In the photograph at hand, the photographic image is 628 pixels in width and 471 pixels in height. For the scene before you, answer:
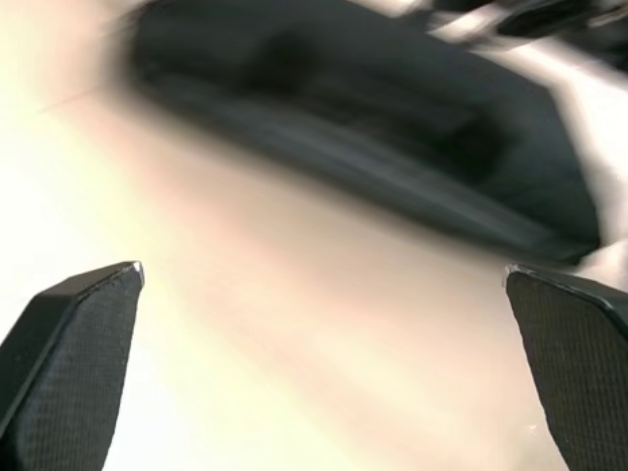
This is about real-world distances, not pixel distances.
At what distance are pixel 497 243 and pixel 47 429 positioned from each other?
32.1 centimetres

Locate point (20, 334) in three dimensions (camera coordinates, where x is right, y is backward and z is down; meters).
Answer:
(-0.037, -0.065, 0.013)

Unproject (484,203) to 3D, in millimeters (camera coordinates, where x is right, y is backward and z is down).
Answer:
(107, -346, -21)

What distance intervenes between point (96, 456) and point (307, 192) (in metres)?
0.272

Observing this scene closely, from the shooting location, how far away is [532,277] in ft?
0.307

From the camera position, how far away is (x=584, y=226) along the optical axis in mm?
358

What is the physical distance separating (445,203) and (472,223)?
0.069ft

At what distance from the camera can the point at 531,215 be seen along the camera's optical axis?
1.149 feet

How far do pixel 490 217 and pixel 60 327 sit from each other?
314 millimetres

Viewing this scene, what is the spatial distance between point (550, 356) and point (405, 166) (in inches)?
10.41

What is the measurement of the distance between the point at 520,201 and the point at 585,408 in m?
0.291

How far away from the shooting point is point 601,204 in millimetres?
371

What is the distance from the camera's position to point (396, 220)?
345mm

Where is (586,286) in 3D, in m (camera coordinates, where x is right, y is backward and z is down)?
(0.041, -0.083, 0.008)

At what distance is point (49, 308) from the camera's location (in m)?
0.070

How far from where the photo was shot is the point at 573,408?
8.2 cm

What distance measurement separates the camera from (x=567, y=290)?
8.3 centimetres

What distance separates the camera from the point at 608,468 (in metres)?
0.074
